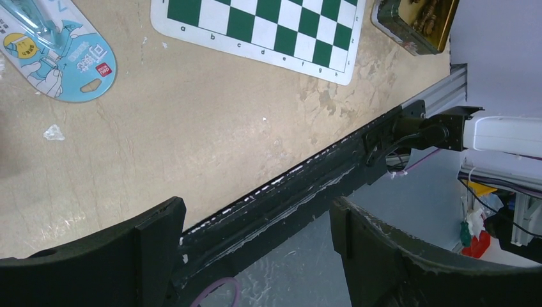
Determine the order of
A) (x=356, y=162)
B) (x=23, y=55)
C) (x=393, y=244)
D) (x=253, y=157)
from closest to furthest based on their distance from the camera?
(x=393, y=244) < (x=23, y=55) < (x=253, y=157) < (x=356, y=162)

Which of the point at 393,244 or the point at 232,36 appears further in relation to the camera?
the point at 232,36

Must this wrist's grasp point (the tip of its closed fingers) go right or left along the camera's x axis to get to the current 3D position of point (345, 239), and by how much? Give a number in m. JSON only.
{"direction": "right", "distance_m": 0.040}

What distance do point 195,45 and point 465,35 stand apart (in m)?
0.665

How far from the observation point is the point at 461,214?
2.776ft

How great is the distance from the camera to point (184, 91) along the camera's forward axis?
345 millimetres

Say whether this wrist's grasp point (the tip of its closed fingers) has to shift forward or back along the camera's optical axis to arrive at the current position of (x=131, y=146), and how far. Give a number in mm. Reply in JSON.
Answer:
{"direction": "forward", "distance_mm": 178}

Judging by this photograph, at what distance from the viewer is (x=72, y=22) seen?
0.892 feet

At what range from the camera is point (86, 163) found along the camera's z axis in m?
0.305

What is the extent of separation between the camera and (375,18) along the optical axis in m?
0.482

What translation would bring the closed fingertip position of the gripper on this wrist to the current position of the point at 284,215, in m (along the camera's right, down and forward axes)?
(0.023, 0.076, 0.317)

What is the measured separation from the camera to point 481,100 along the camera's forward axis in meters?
0.696

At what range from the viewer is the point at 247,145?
0.410m

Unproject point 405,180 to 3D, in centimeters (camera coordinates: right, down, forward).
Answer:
(30.7, 5.8, 64.4)

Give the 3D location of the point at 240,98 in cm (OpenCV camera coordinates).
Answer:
(-5.0, -8.1, 38.8)

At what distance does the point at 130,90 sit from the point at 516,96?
2.618 feet

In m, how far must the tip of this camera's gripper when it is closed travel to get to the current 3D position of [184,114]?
0.243

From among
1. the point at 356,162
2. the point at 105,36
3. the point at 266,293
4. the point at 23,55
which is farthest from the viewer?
the point at 356,162

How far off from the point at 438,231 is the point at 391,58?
0.534 meters

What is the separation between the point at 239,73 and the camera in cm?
37.9

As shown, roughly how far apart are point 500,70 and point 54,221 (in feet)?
2.901

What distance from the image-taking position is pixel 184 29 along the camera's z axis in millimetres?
329

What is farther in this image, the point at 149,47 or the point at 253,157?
the point at 253,157

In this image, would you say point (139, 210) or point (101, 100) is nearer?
point (101, 100)

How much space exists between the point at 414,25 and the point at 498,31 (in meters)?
0.220

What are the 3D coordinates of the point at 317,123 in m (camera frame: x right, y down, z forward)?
(0.074, -0.056, 0.475)

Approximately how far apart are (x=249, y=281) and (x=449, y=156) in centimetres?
61.9
